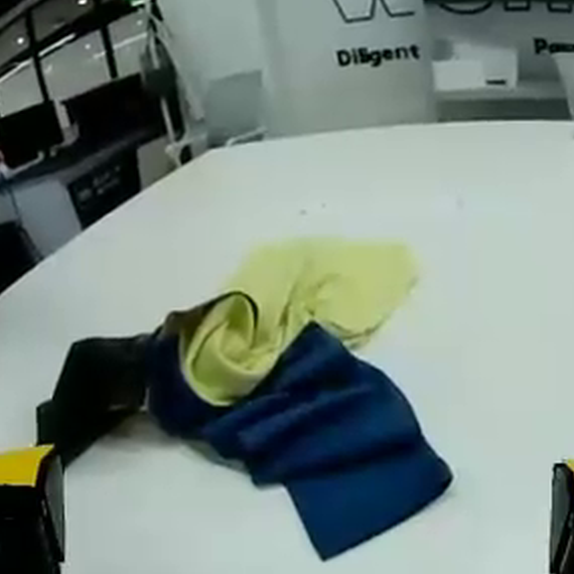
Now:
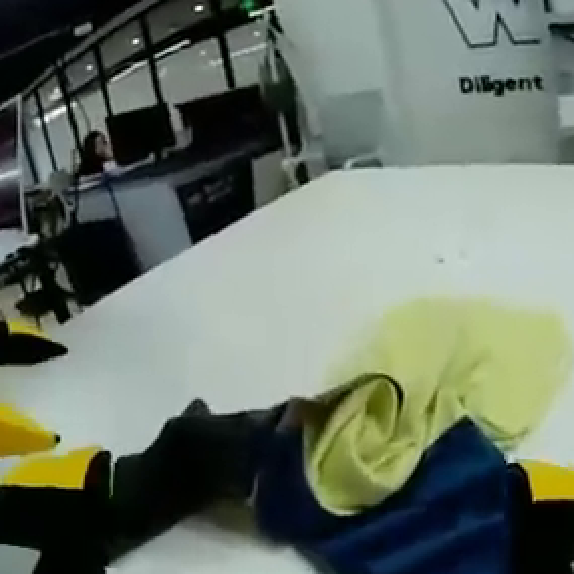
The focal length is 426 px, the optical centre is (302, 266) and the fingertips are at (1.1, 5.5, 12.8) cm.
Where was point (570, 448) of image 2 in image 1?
[413, 342]
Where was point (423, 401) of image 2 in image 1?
[277, 315]
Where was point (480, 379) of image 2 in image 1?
[326, 296]
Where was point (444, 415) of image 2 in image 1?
[295, 324]
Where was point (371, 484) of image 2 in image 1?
[239, 376]
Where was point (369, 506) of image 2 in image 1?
[240, 397]
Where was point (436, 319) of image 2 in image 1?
[285, 253]
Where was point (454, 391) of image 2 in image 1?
[302, 306]
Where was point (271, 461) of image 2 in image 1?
[157, 373]
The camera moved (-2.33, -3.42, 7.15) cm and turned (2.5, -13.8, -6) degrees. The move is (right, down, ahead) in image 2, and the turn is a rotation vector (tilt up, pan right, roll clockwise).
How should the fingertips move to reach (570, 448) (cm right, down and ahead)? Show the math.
Match in image 1: (413, 342)
Lens distortion: too large to triangulate
Depth by eye ≈ 22.8 cm
Right of the camera ≈ 18.2 cm
Down from the camera ≈ 12.3 cm
Offset = (right, down, depth) - fingertips = (18.2, 12.3, 22.8) - (1.1, 5.5, 12.8) = (17.1, 6.8, 10.0) cm
Between the fingers? no
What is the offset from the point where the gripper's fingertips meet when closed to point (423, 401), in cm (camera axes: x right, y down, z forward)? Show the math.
Match in image 1: (277, 315)
Lens distortion: too large to triangulate
Depth by eye ≈ 27.0 cm
Right of the camera ≈ 8.2 cm
Down from the camera ≈ 9.1 cm
Offset = (right, down, depth) - fingertips = (8.2, 9.1, 27.0) - (1.1, 5.5, 12.8) = (7.1, 3.6, 14.2) cm
Between the fingers? no
